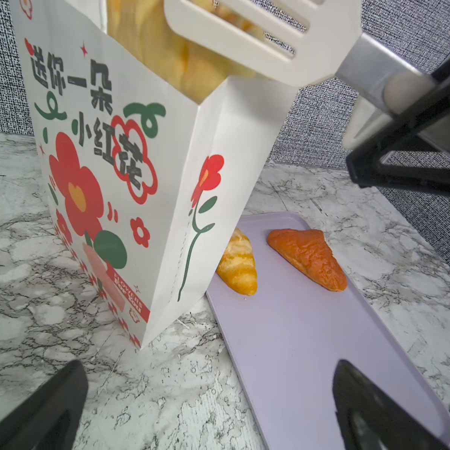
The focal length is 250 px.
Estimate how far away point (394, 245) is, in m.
0.579
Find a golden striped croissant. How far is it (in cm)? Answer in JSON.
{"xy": [237, 266], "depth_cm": 36.1}
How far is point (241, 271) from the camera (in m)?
0.360
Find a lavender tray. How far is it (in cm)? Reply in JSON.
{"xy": [299, 327], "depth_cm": 36.6}
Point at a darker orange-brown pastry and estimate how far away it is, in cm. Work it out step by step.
Position in the image: (305, 249)
Endpoints: (299, 270), (324, 240)
Size in pixels = √((324 − 299)² + (270 − 240)²) = 39 px
Actual size ≈ 6.5 cm
Depth = focal length × actual size ÷ size in pixels = 250 × 6.5 ÷ 39 = 41.7 cm
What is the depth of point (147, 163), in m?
0.142
